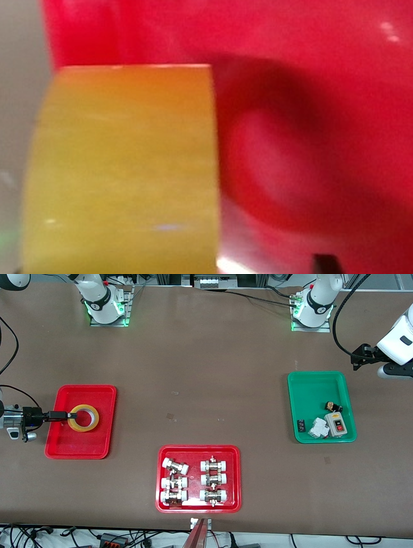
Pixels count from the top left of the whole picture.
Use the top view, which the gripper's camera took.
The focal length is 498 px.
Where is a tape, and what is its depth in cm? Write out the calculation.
Pixel: (122, 215)
Edges: (23, 230), (218, 230)
Span in pixels = 218 - 23 = 195 px
Real span: about 4.6 cm
Depth = focal length * real span / span in pixels = 498 * 4.6 / 195 = 11.7 cm
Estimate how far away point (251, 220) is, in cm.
22.0
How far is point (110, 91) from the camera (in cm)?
13.8
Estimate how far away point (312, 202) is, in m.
0.188
